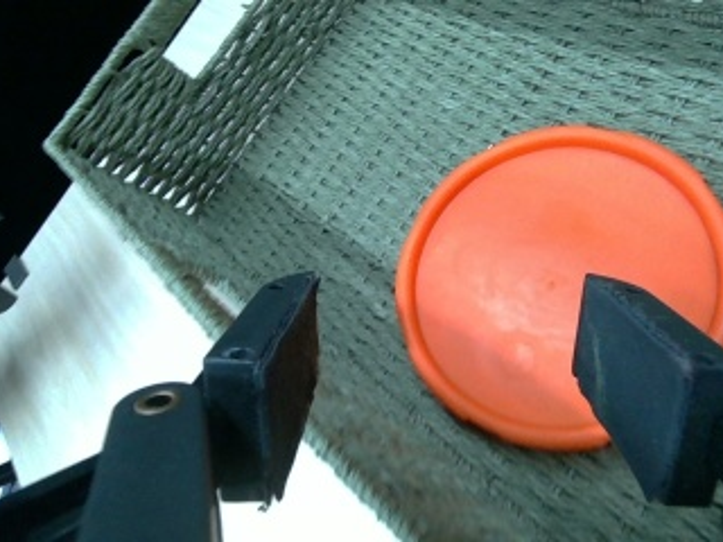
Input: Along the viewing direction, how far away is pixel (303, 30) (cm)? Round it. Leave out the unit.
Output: 37
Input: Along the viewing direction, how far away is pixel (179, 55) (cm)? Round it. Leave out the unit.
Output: 53
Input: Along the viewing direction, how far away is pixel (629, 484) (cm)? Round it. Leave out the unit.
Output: 19
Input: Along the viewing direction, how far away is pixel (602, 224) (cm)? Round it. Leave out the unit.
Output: 22
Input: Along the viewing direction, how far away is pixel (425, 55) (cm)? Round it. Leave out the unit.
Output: 33
